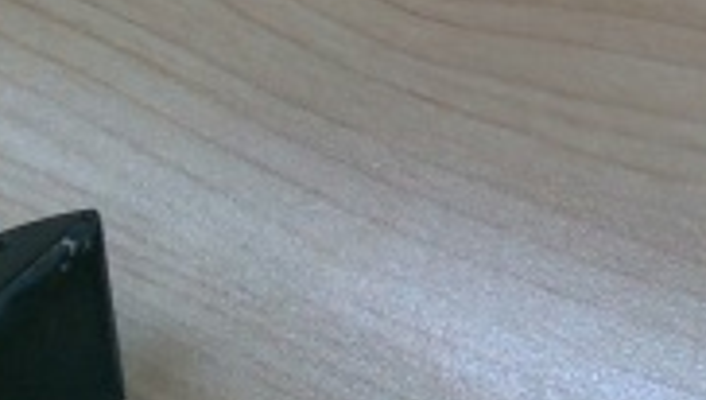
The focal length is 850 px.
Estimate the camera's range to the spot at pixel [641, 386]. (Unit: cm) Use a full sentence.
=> Seen from the camera, the spot at pixel [641, 386] lies at a depth of 9.6 centimeters.
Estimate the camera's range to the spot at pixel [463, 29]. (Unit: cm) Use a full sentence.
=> Seen from the camera, the spot at pixel [463, 29] lies at a depth of 12.0 centimeters.
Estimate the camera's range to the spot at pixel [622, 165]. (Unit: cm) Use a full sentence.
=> Seen from the camera, the spot at pixel [622, 165] lies at a depth of 10.8 centimeters.
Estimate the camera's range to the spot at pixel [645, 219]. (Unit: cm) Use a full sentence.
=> Seen from the camera, the spot at pixel [645, 219] lies at a depth of 10.5 centimeters.
